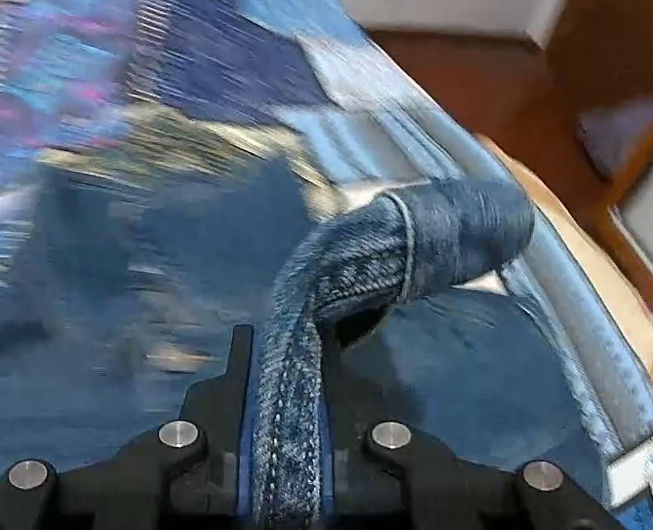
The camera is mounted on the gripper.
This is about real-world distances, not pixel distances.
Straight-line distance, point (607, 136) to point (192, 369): 63.0 inches.
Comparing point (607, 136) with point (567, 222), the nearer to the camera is point (567, 222).
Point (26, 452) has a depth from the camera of 7.7 inches.
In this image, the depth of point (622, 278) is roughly 15.3 inches.
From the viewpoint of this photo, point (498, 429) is 10.4 inches away.
